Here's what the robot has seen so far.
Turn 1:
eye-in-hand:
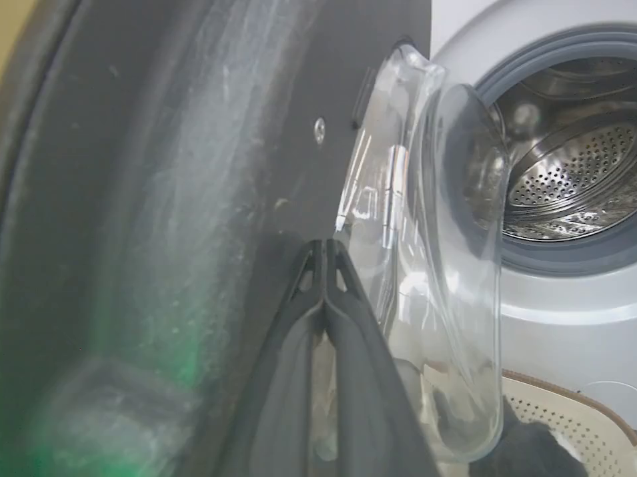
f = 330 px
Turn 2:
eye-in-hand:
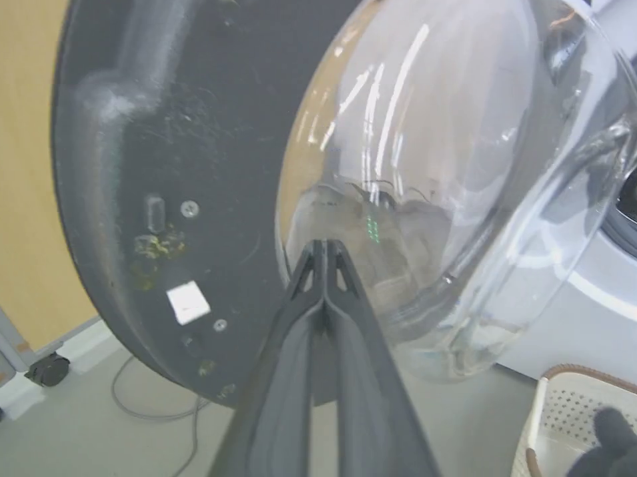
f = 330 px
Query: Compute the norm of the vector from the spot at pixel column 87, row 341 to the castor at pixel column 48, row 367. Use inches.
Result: approx. 4.2 in
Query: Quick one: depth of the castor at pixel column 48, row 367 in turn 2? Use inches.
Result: approx. 28.0 in
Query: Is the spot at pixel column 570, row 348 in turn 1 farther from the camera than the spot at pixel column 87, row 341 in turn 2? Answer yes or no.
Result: no
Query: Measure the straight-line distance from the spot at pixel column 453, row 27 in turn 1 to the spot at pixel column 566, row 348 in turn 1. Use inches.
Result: approx. 20.5 in
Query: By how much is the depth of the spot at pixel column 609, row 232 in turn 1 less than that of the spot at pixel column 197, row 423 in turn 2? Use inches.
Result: 6.0 in
